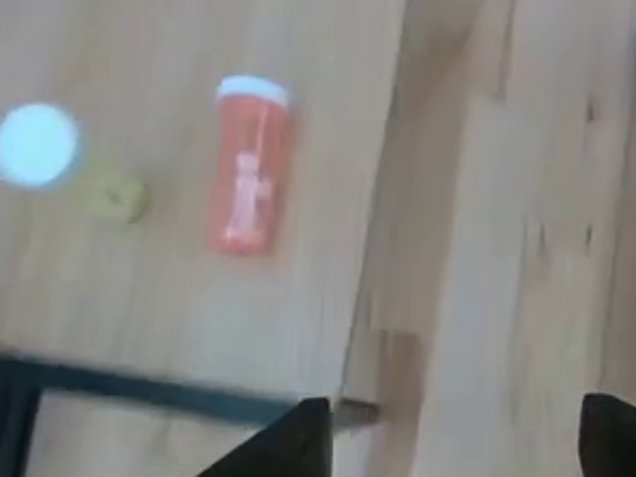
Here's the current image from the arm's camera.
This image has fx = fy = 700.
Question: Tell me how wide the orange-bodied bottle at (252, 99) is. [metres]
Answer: 0.025 metres.

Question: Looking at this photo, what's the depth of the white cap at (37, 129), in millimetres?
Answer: 216 millimetres.

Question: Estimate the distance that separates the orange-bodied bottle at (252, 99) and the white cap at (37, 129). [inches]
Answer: 3.1 inches.

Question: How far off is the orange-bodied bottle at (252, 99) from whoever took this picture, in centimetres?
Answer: 26.5 centimetres.

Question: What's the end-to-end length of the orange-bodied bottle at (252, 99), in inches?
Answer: 2.6 inches.

